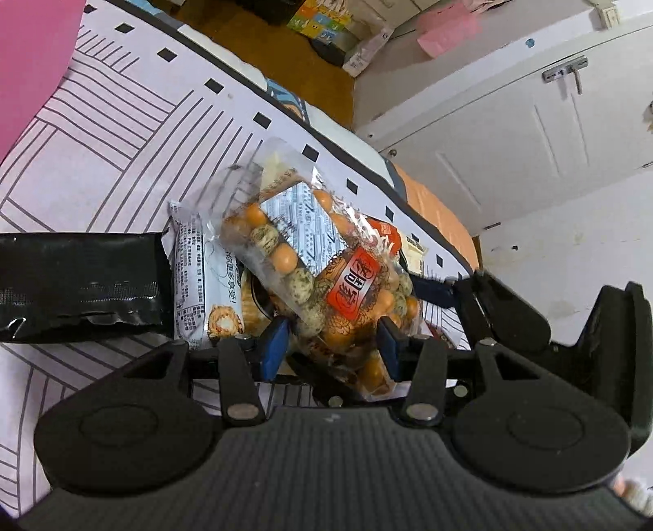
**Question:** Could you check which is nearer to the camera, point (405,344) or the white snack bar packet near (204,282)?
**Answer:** point (405,344)

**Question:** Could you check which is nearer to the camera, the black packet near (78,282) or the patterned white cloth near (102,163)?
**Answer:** the black packet

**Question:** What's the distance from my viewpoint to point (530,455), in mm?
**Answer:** 41 millimetres

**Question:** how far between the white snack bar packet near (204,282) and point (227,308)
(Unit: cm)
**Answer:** 1.6 centimetres

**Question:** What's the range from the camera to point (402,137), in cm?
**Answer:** 118.0 centimetres

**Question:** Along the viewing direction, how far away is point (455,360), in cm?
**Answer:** 8.8 centimetres

